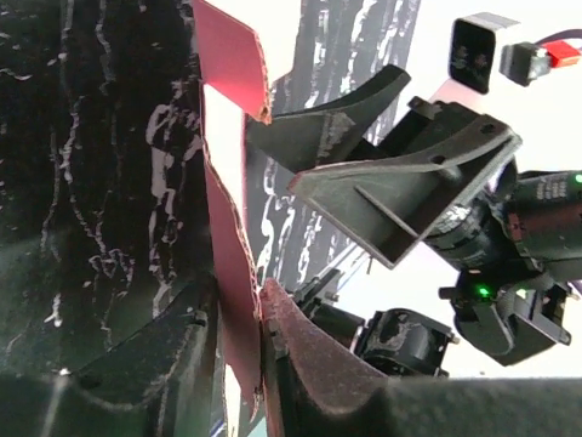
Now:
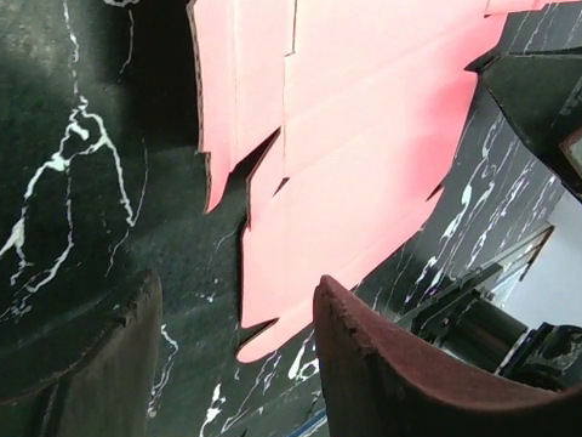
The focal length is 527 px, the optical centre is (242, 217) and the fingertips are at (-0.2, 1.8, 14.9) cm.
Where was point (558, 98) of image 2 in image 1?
[313, 145]
